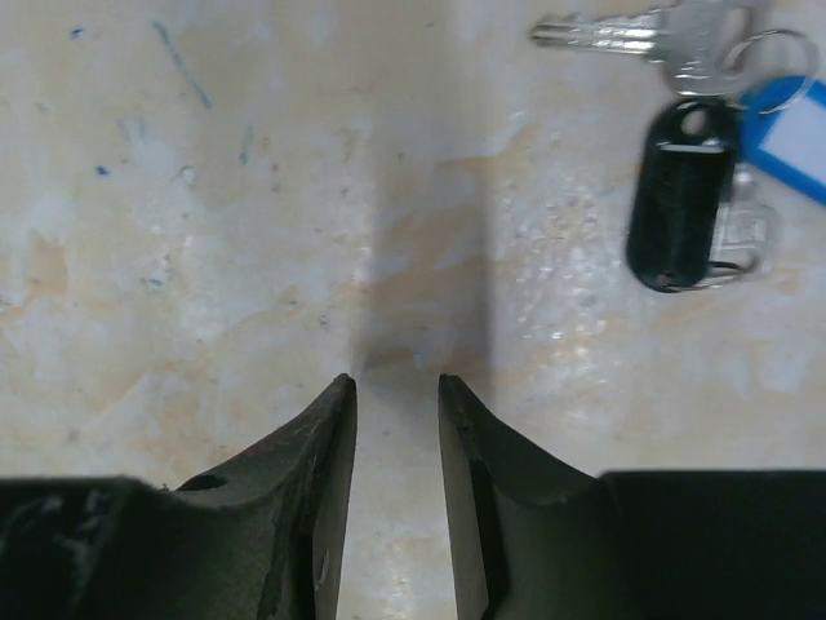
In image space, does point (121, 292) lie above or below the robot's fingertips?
above

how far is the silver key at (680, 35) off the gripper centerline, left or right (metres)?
right 0.068 m

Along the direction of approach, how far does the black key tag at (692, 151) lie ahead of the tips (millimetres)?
approx. 32 mm

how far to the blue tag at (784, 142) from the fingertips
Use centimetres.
approx. 11.5 cm

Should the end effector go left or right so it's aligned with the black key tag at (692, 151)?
right

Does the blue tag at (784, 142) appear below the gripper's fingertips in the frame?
no

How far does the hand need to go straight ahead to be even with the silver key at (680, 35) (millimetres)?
approx. 48 mm

